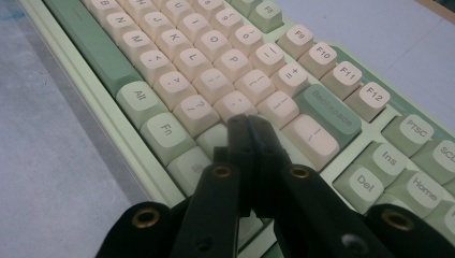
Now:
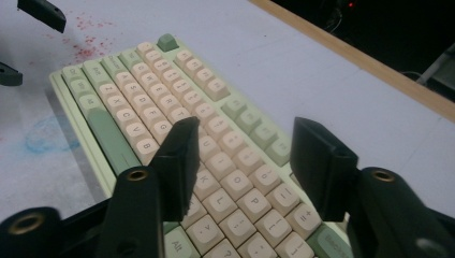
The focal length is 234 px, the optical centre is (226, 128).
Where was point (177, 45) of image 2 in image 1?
out of view
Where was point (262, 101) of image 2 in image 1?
out of view
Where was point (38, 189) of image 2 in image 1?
out of view
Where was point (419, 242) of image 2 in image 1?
on the gripper
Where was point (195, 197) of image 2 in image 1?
[162, 54]
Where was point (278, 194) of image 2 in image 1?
[258, 52]
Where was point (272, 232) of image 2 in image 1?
[249, 87]
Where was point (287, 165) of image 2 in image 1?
[270, 32]
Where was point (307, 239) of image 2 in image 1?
[289, 96]
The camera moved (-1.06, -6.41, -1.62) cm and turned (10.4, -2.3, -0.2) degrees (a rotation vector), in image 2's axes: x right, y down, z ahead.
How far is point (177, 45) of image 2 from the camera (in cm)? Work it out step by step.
Match in image 1: out of view, so can't triangulate
Depth by eye ≈ 26.9 cm
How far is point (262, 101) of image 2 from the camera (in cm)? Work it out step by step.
Match in image 1: out of view, so can't triangulate
Depth by eye ≈ 27.5 cm
